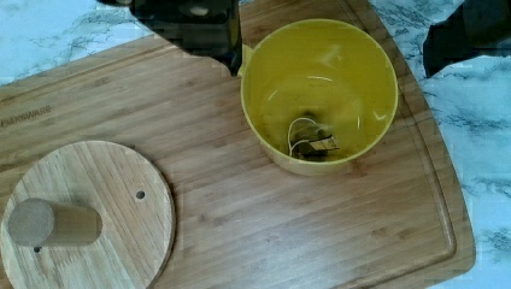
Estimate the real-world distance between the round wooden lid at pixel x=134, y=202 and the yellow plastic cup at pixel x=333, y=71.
196 mm
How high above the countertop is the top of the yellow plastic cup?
105 mm
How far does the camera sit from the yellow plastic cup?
314 mm
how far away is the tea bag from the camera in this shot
318 mm
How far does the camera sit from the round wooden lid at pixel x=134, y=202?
301 mm
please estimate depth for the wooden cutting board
308 mm
